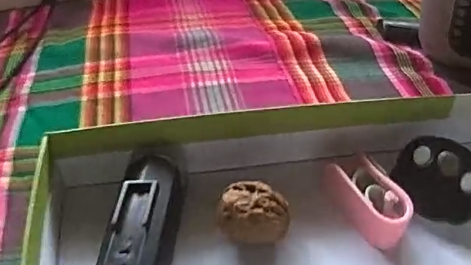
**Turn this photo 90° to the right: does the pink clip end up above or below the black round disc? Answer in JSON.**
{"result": "above"}

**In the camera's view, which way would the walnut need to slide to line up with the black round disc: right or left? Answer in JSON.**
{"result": "right"}

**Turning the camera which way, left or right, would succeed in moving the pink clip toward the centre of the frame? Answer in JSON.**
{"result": "right"}

